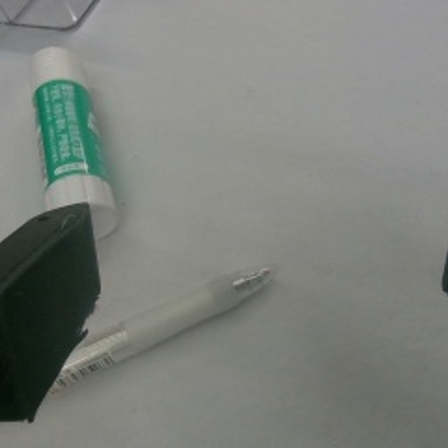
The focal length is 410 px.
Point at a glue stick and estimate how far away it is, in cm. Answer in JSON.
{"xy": [73, 157], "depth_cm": 15.6}
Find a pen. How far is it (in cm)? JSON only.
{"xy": [167, 320], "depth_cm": 13.8}
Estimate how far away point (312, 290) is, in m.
0.147
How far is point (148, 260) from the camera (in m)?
0.158
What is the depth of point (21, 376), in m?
0.066
